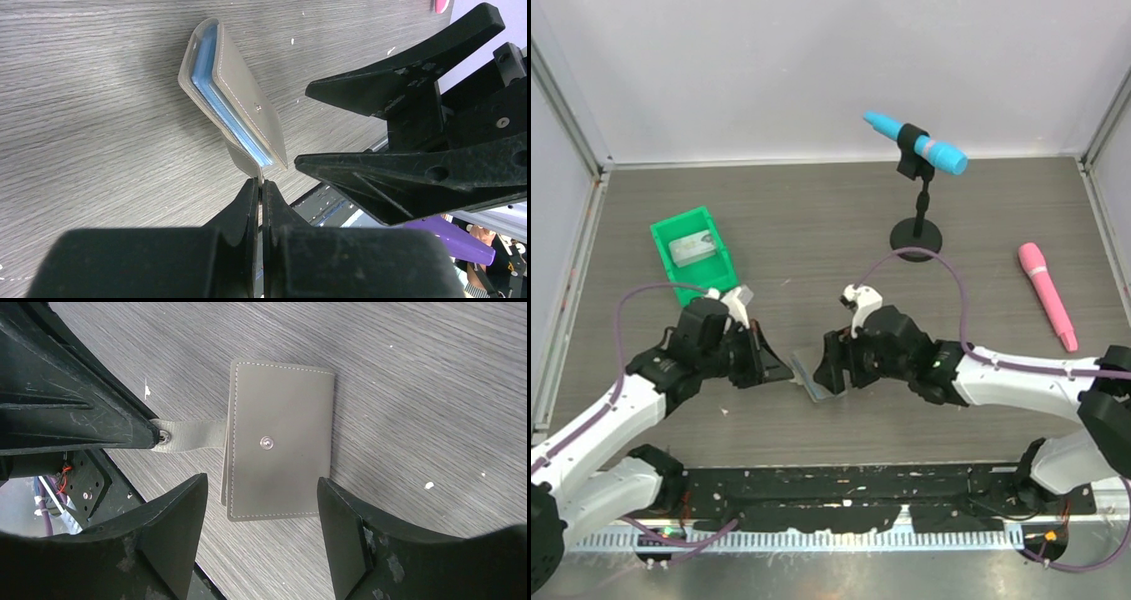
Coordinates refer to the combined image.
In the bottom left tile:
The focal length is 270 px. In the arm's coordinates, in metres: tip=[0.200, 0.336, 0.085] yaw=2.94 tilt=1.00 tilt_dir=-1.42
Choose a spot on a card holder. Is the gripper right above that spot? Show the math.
Card holder: at (286, 414)
Where the gripper would land: (286, 478)
Offset right in the image ≈ 0.001 m
Offset up in the image ≈ 0.043 m
Image right, in the arm's axes = (cos(yaw), sin(yaw)) = (cos(2.94), sin(2.94)) = (-0.980, 0.200)
Image up, in the arm's axes = (-sin(yaw), cos(yaw)) = (-0.200, -0.980)
Move = offset right × image right + offset up × image up = 0.001 × (-0.980, 0.200) + 0.043 × (-0.200, -0.980) = (-0.010, -0.042) m
Target = tip + move = (0.200, 0.336) + (-0.010, -0.042) = (0.190, 0.294) m
Distance to move = √((-0.010)² + (-0.042)²) = 0.043 m
Lined up (within 0.02 m)? 0.043 ≥ 0.02, so no
